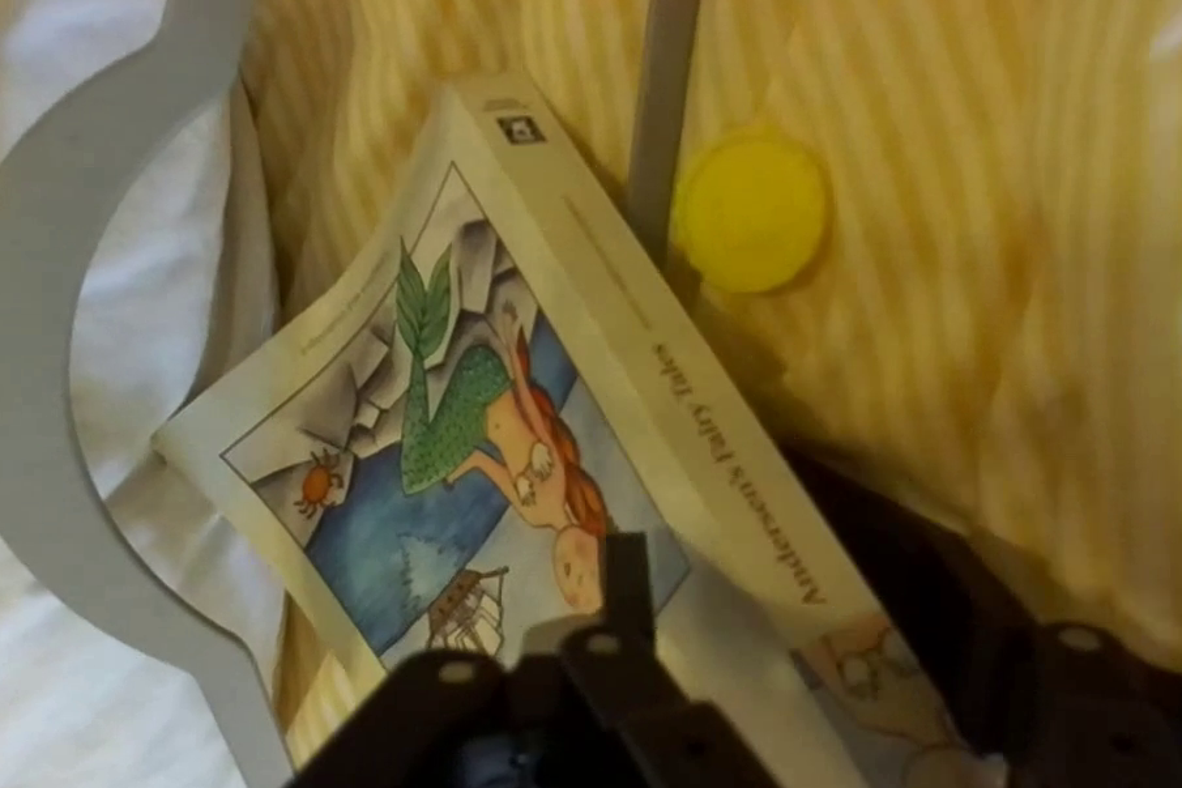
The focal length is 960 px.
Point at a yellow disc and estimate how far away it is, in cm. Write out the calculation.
Position in the image: (754, 211)
Opposite edges: (694, 268), (815, 155)
Size in the image = sqrt((815 - 694)**2 + (268 - 155)**2) = 166 px
True size ~ 3.3 cm
Distance = focal length * true size / size in the image = 960 * 3.3 / 166 = 19.1 cm
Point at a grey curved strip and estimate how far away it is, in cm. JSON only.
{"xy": [20, 328], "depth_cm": 17.2}
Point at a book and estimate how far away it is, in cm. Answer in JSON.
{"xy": [658, 353], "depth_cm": 17.3}
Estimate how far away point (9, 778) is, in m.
0.233
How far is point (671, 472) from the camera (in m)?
0.163
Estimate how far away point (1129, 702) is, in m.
0.104
